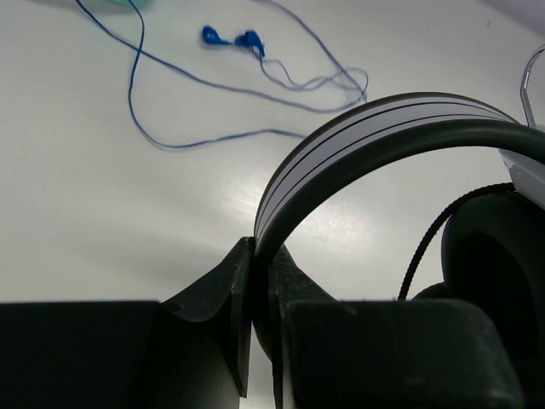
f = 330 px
Operator: Is the spot at (329, 273) nearer to the camera than the spot at (355, 149), or the other way round?
1: the spot at (329, 273) 2: the spot at (355, 149)
Robot: 2
Operator: Depth of the spot at (275, 262) from the viewer?
1: 6 cm 2: 11 cm 3: 39 cm 4: 21 cm
Robot: 2
Operator: I'd like to know the distance between the spot at (355, 149) and the spot at (352, 239).
1: 28 cm 2: 8 cm 3: 4 cm 4: 15 cm
Robot: 1
Operator: Could you estimate how far the spot at (178, 20) is from the camera?
1: 51 cm 2: 114 cm 3: 76 cm 4: 34 cm
Robot: 4
Operator: How far from the camera would you say the spot at (260, 155) is?
1: 35 cm 2: 68 cm
Robot: 1
Operator: From the camera, how far is the spot at (352, 239)?
1: 37 cm 2: 11 cm 3: 16 cm 4: 24 cm
Robot: 1
Operator: How far does the camera sit from the spot at (464, 72)?
1: 85 cm 2: 46 cm
Robot: 2
Operator: Give an estimate of the distance between the spot at (275, 262) and the spot at (464, 72).
1: 201 cm 2: 48 cm 3: 98 cm 4: 23 cm
Robot: 2
